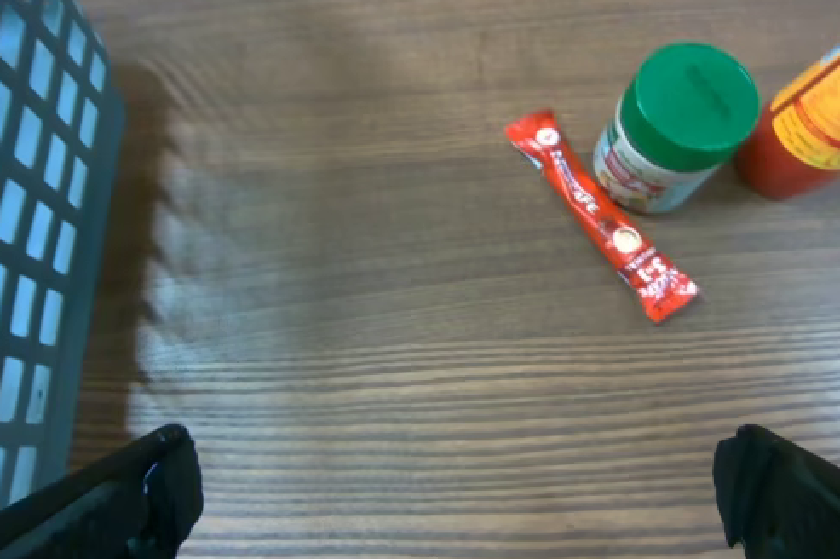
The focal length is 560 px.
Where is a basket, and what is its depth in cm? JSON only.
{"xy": [19, 101], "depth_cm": 24.1}
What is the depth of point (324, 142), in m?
0.362
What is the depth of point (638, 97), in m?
0.282
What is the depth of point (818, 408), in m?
0.317
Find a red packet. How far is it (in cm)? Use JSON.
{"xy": [663, 285], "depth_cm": 32.4}
